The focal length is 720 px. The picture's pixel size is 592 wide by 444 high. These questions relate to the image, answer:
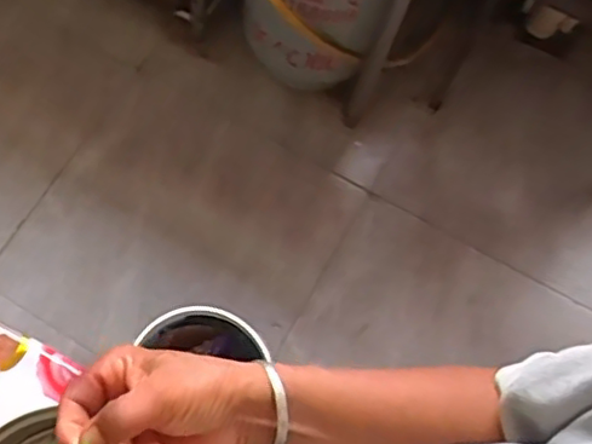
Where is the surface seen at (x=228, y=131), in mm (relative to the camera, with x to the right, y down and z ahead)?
(-158, -205, 1622)

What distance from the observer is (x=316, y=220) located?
62.11 inches

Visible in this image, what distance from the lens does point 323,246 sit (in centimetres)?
155.2

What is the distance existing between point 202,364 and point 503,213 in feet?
4.452

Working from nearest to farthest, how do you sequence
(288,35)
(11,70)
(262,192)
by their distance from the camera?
(288,35) < (262,192) < (11,70)

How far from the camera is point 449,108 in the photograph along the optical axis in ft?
5.539

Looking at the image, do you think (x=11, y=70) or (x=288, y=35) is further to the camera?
(x=11, y=70)

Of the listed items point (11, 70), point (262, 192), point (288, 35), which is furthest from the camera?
point (11, 70)

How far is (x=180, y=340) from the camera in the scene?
1.232m

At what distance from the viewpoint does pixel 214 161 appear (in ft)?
5.239

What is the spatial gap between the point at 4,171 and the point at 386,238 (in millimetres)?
855

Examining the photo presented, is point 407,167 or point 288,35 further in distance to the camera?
point 407,167

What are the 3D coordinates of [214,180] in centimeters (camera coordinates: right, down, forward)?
(-18.1, -9.0, 156.1)

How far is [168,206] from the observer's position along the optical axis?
148.9 cm

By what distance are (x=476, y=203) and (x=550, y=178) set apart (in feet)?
0.590

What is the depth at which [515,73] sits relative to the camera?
1.742 m

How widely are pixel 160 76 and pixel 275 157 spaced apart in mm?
337

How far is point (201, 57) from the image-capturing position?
1.633m

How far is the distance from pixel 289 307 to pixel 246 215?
217 millimetres

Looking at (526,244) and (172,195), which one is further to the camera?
(526,244)

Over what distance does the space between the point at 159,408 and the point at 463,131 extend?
141.1 centimetres

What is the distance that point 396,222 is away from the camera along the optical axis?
5.246 ft

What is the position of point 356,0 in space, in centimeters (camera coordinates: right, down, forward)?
(9.9, -38.8, 130.0)
